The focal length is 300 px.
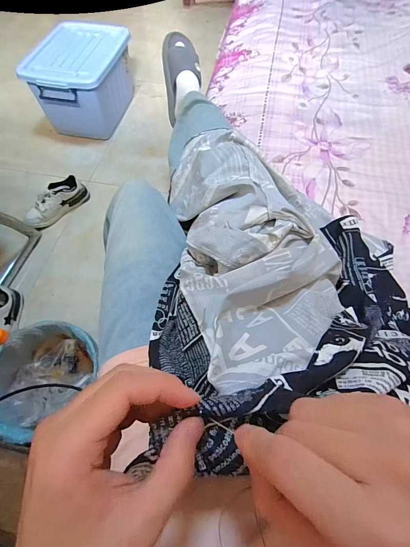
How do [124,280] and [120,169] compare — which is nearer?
[124,280]

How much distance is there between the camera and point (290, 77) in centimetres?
90.1

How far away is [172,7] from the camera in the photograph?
6.896 feet

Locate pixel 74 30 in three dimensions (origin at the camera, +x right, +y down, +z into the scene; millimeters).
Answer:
(-580, -1074, 1336)

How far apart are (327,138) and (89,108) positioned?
100.7 cm

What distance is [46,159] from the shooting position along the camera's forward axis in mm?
1378

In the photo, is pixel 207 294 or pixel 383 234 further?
pixel 383 234

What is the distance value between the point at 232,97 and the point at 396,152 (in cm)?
46.7

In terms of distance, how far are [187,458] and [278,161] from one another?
0.707 m

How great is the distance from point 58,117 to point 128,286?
124.2 centimetres

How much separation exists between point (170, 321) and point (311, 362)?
0.181 metres

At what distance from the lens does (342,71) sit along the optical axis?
36.25 inches

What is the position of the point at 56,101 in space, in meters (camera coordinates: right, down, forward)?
(-0.613, -0.706, 1.244)

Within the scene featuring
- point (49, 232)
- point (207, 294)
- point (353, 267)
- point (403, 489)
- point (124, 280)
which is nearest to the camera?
point (403, 489)

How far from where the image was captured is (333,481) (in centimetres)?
11.7

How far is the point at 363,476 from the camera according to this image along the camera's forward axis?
11.6 cm

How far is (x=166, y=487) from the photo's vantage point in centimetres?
15.2

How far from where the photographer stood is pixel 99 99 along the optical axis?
4.198 feet

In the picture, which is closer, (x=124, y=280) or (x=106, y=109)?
(x=124, y=280)

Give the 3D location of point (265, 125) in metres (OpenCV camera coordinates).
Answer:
(0.160, -0.391, 0.802)

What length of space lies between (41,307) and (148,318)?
83.7 centimetres

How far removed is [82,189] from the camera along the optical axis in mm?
1215

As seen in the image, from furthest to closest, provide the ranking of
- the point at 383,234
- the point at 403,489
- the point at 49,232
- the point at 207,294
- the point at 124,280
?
the point at 49,232 → the point at 383,234 → the point at 124,280 → the point at 207,294 → the point at 403,489
